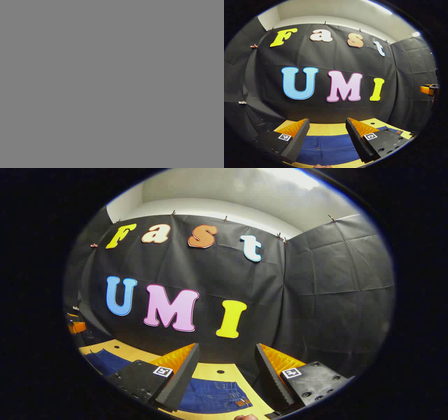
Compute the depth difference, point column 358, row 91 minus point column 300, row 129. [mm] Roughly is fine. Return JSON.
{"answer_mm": 538}
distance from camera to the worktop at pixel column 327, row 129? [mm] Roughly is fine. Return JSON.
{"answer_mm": 522}
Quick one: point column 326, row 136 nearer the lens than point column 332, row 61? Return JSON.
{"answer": true}
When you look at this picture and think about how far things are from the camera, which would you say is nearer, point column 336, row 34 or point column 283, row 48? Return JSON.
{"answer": "point column 283, row 48"}
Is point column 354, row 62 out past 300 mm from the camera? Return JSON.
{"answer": true}
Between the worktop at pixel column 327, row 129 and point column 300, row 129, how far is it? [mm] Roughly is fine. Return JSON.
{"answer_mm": 557}
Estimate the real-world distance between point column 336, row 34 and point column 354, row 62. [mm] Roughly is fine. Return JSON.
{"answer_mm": 403}
